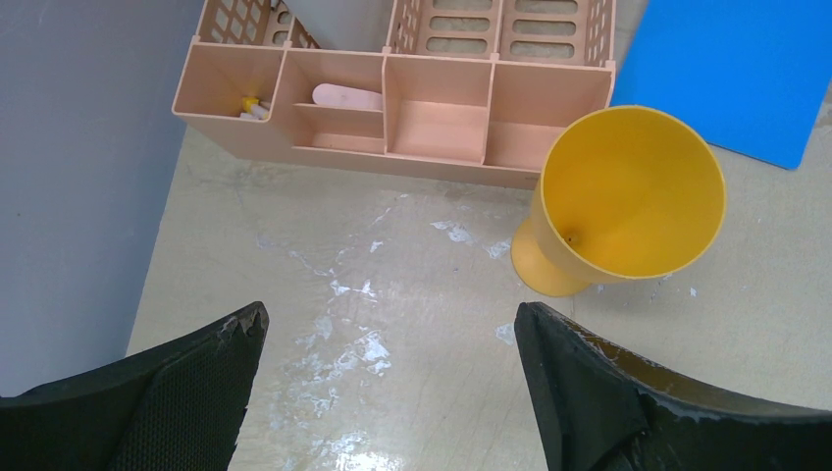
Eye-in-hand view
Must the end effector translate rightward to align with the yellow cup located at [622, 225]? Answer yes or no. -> yes
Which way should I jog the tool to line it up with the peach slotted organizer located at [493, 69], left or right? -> right
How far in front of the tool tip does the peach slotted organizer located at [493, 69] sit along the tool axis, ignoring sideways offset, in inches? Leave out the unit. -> 8.2
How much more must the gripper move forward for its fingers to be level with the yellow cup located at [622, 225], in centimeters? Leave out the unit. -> 10.6
